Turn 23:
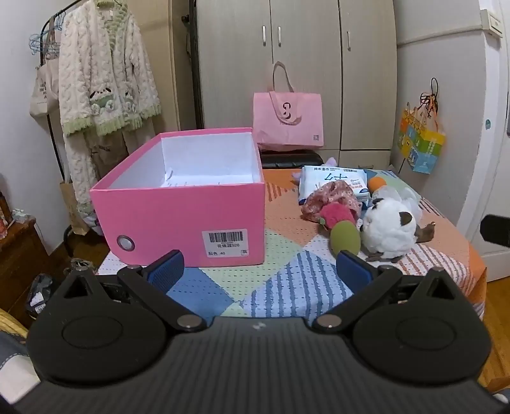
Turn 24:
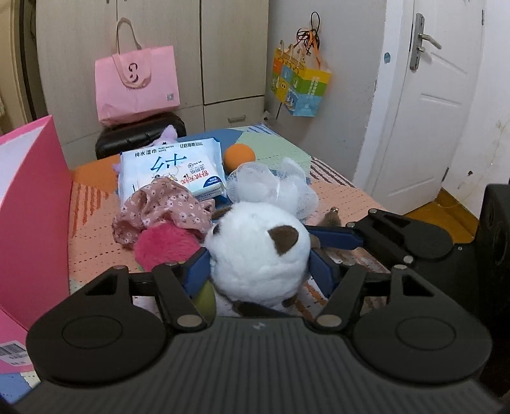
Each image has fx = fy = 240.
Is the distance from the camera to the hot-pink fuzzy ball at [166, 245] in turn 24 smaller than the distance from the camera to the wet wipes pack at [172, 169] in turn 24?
yes
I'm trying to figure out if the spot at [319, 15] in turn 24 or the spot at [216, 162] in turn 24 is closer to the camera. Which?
the spot at [216, 162] in turn 24
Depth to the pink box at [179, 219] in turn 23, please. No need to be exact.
~241 millimetres
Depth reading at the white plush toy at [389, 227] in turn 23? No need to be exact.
~248 millimetres
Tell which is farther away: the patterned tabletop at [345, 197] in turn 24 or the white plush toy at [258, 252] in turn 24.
the patterned tabletop
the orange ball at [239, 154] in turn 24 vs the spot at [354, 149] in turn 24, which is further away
the spot at [354, 149] in turn 24
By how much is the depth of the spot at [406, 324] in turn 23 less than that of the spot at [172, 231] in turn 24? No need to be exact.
119 millimetres
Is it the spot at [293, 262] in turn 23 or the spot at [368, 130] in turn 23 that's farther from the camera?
the spot at [368, 130] in turn 23
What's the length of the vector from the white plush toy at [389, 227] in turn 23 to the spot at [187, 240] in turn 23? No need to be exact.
~234 millimetres
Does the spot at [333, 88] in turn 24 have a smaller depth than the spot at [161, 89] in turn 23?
yes
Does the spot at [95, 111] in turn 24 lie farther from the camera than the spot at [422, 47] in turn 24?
yes
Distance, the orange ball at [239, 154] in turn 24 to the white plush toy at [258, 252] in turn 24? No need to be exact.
~175 millimetres
